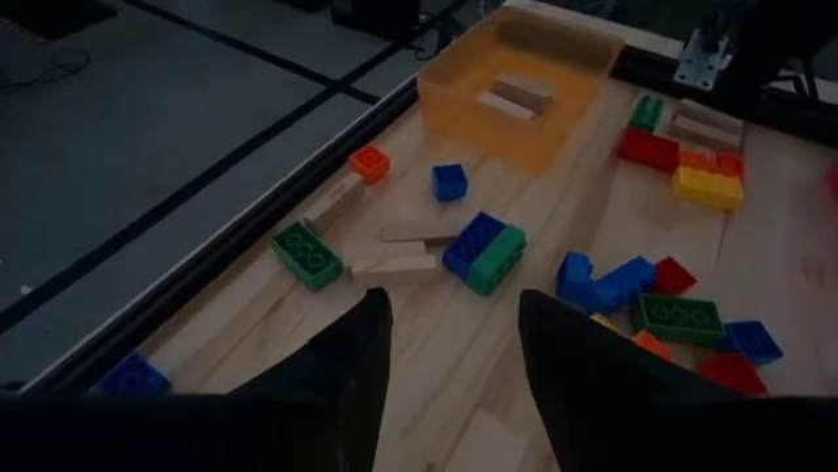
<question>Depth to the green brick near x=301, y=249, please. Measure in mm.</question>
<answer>approximately 380mm</answer>
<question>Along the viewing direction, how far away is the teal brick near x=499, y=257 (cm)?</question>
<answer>approximately 36.7cm</answer>
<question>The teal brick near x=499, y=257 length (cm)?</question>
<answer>approximately 6.9cm</answer>
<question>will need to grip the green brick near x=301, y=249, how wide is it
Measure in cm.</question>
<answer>approximately 3.7cm</answer>
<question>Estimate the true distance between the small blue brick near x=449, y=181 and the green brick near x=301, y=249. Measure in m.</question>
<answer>approximately 0.163m</answer>
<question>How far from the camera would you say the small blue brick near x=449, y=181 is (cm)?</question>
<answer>approximately 43.8cm</answer>
